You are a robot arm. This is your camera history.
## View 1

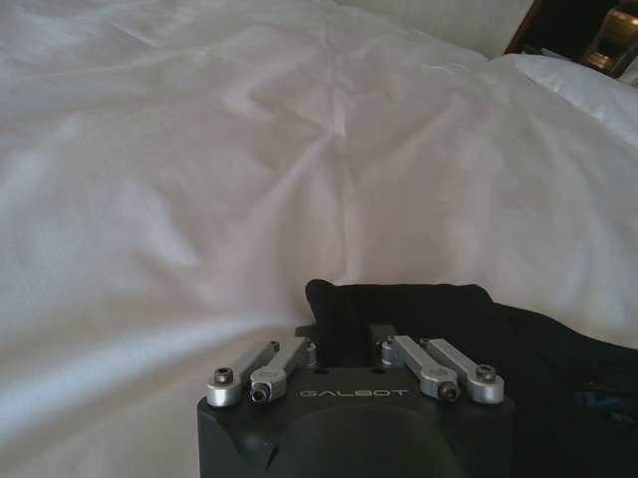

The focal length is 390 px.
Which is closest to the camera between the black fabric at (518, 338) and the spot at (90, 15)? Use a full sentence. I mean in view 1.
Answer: Weighing the black fabric at (518, 338) against the spot at (90, 15) for camera distance, the nearer is the black fabric at (518, 338).
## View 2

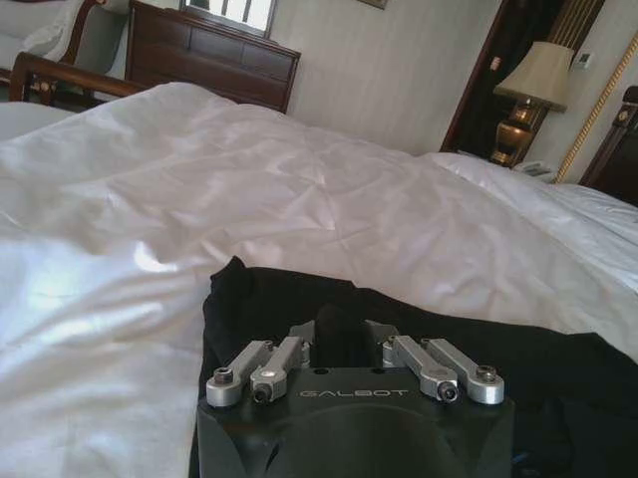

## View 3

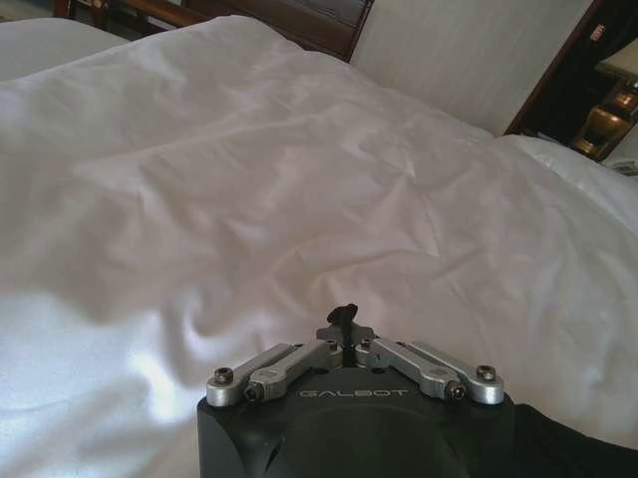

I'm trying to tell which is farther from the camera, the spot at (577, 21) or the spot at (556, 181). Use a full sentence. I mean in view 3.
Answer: Of the spot at (577, 21) and the spot at (556, 181), the one farther from the camera is the spot at (577, 21).
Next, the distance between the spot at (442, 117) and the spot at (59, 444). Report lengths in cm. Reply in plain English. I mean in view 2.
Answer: Straight-line distance, the spot at (442, 117) to the spot at (59, 444): 389.6 centimeters.
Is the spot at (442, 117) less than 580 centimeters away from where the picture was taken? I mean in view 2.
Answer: Yes
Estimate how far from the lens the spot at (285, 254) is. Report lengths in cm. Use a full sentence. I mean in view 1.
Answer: Along the camera's viewing axis, the spot at (285, 254) is 24.2 centimeters out.
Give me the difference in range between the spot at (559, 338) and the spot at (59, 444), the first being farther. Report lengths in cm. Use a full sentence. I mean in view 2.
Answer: The camera's distance to the spot at (559, 338) is greater than its distance to the spot at (59, 444) by 22.8 centimeters.
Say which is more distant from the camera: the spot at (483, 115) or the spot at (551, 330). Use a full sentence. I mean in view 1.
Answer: Between the spot at (551, 330) and the spot at (483, 115), the one that lies farther from the camera is the spot at (483, 115).
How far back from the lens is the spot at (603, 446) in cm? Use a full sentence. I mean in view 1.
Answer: The range from the camera to the spot at (603, 446) is 20.8 centimeters.
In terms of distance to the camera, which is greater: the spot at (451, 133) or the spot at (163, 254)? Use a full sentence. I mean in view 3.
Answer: From the camera's viewpoint, the farther of the spot at (451, 133) and the spot at (163, 254) is the spot at (451, 133).
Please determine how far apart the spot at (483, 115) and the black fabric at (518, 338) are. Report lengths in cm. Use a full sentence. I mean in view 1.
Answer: The distance separating the spot at (483, 115) and the black fabric at (518, 338) is roughly 47.1 centimeters.
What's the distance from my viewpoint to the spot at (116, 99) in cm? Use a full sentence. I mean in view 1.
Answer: The estimated depth of the spot at (116, 99) from the camera is 31.0 centimeters.
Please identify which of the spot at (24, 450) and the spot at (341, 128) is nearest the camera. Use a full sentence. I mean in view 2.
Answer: Depth-wise, of the spot at (24, 450) and the spot at (341, 128), the nearer is the spot at (24, 450).
